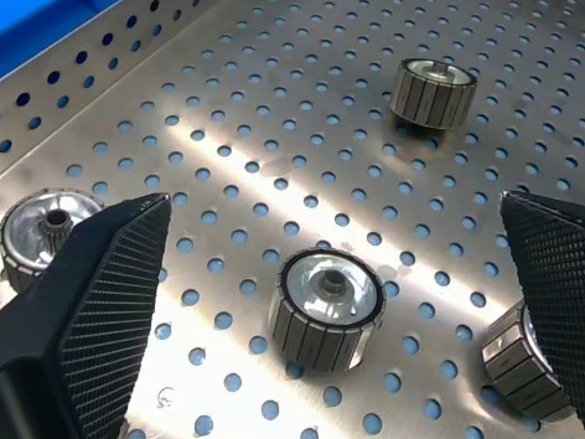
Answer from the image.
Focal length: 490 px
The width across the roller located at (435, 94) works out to 4 cm.
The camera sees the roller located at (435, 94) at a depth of 24 cm.
